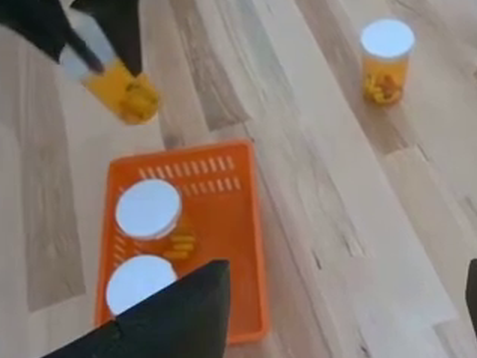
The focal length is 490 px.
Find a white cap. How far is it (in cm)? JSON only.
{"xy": [143, 276], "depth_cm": 31.6}
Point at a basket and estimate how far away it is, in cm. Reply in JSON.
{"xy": [209, 170], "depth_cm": 39.2}
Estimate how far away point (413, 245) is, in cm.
38.4
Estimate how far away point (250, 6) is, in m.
0.538
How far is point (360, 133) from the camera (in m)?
0.441
